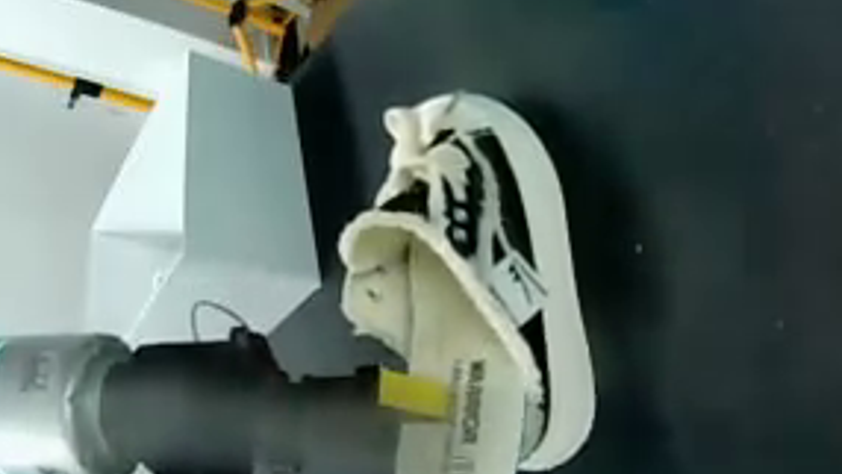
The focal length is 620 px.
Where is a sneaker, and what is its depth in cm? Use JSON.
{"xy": [460, 266], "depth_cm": 31.2}
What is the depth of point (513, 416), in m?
0.306
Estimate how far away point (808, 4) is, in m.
0.242
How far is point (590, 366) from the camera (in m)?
0.337
